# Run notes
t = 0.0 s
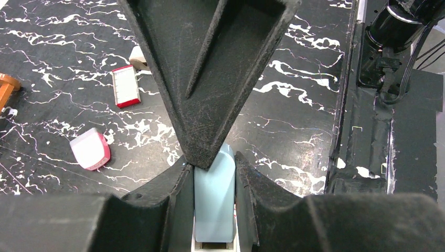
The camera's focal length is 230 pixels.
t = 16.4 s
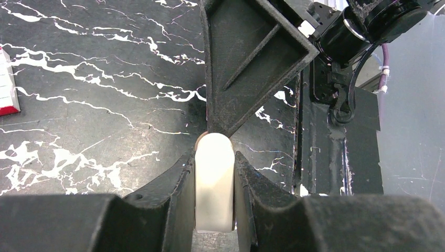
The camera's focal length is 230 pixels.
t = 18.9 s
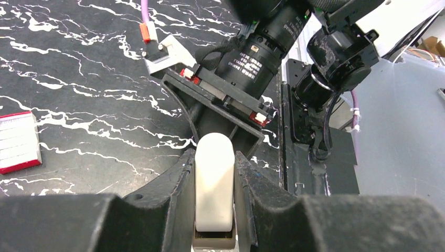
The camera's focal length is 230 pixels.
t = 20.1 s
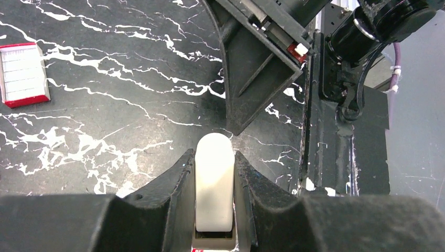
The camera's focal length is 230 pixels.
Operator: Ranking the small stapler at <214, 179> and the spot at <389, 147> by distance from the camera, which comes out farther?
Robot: The spot at <389, 147>, I'd say.
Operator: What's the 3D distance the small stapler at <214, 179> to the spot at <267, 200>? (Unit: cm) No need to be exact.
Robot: Roughly 5 centimeters in a straight line.
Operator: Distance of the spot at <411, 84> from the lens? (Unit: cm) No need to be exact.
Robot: I'd estimate 38 centimeters.
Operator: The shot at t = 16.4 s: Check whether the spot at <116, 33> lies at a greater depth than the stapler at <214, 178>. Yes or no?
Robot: Yes.
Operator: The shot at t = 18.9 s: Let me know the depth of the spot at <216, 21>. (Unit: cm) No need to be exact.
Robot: Maybe 49 centimeters.
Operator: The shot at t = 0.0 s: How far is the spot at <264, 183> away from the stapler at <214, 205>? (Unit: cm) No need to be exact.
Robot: Close to 4 centimeters.
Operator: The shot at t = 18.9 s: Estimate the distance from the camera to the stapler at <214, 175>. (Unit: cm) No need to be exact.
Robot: Around 12 centimeters.
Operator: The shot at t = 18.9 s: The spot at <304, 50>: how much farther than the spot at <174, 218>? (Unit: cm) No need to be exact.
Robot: The spot at <304, 50> is farther by 44 centimeters.
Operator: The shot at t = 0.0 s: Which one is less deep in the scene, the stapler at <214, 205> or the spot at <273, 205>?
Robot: The spot at <273, 205>, by the look of it.
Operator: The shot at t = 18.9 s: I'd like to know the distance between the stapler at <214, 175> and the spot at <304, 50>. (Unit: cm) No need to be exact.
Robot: Around 48 centimeters.
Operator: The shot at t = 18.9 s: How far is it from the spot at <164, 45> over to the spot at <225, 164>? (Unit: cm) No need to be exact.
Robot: approx 17 centimeters
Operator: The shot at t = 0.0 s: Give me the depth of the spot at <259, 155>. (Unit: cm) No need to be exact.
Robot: Approximately 32 centimeters.
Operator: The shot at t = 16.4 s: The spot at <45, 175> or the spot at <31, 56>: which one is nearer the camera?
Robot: It looks like the spot at <45, 175> is nearer.
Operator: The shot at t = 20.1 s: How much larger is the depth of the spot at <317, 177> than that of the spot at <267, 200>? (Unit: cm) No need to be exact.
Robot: Around 21 centimeters deeper.
